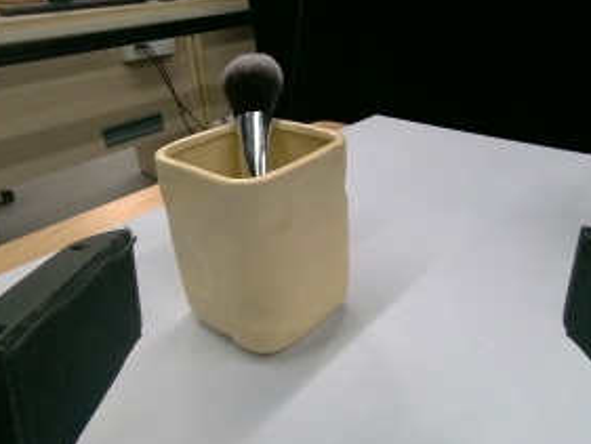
Find the real distance, not the image one, between the spot at pixel x=217, y=327 and the spot at pixel x=324, y=28.
=> ~1291 mm
Between the spot at pixel x=324, y=28 and the spot at pixel x=301, y=188, what's closest to the camera?
=> the spot at pixel x=301, y=188
depth of the spot at pixel x=89, y=99
=> ~1359 mm
depth of the spot at pixel x=575, y=415
=> ~209 mm
How far does the spot at pixel x=133, y=154 lie from the point of view of this shot?
=> ~2343 mm
